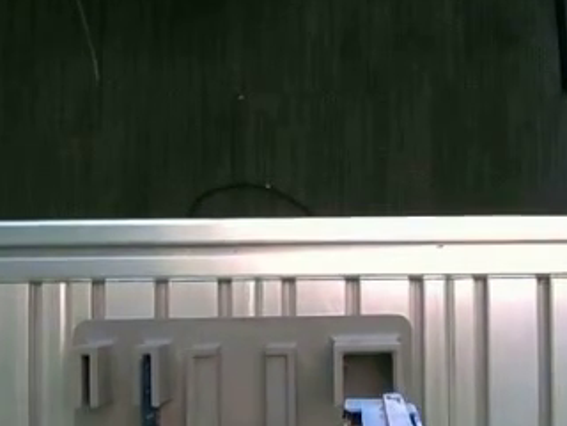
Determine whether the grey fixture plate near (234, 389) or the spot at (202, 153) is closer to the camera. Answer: That's the grey fixture plate near (234, 389).
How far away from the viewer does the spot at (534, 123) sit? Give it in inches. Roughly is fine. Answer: Close to 46 in.
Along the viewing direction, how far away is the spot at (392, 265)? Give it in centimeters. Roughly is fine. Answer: 43 cm or so.
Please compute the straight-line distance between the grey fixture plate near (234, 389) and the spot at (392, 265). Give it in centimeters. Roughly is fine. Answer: Around 12 cm, point to point.
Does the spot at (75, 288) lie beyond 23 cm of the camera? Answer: Yes.
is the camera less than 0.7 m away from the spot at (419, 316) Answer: Yes.
